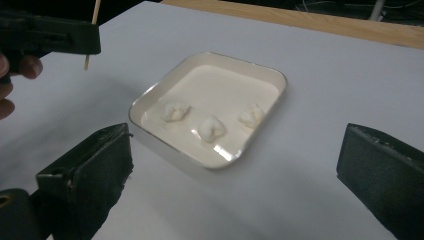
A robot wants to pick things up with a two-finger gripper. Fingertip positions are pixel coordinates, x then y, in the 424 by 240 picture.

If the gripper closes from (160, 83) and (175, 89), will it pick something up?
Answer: Yes

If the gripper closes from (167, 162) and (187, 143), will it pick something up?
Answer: Yes

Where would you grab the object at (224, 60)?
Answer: [[256, 120], [274, 129]]

